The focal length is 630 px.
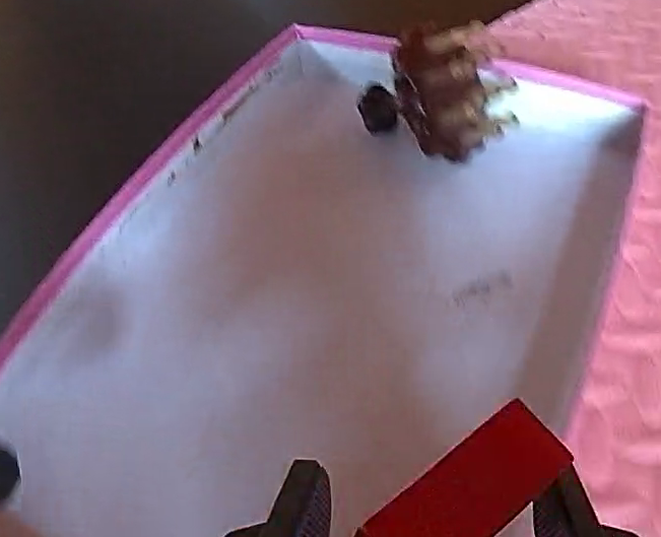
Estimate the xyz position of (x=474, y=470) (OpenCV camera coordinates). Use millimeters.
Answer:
(24, 34, 99)

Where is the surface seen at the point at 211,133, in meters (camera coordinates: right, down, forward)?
(-0.057, -0.063, 0.287)

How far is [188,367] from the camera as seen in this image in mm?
226

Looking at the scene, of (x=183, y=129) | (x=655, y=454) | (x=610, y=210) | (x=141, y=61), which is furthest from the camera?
(x=141, y=61)

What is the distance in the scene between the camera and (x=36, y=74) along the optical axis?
20.22 inches

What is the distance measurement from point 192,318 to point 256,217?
0.054 meters

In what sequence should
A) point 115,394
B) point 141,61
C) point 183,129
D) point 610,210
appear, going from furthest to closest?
point 141,61 > point 183,129 > point 610,210 > point 115,394

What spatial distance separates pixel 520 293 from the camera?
0.735 feet

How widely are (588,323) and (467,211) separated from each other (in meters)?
0.071

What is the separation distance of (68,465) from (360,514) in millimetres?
109

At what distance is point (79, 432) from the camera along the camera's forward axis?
0.215m

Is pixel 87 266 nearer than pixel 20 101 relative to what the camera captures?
Yes

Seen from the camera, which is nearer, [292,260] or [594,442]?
[594,442]

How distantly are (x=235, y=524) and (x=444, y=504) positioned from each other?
4.35 inches

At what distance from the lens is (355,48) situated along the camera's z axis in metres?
0.306

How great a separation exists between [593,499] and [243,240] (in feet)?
0.556

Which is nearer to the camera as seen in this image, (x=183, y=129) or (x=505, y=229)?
(x=505, y=229)

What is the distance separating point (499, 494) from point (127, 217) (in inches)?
8.01

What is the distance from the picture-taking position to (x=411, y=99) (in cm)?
24.5

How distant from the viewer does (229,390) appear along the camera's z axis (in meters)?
0.217

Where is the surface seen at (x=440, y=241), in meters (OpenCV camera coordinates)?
(0.043, -0.011, 0.245)

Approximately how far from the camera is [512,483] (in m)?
0.097

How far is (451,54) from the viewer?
9.35 inches
